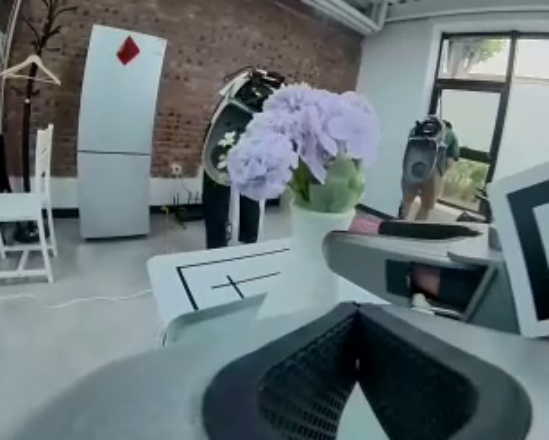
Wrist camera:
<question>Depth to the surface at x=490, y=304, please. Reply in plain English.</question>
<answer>The distance from the camera to the surface at x=490, y=304 comes out to 0.09 metres.</answer>
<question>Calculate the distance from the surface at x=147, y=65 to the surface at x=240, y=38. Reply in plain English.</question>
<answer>The distance separating the surface at x=147, y=65 and the surface at x=240, y=38 is roughly 1.15 metres.</answer>
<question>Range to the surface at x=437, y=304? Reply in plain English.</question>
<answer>The camera is separated from the surface at x=437, y=304 by 0.12 metres.</answer>
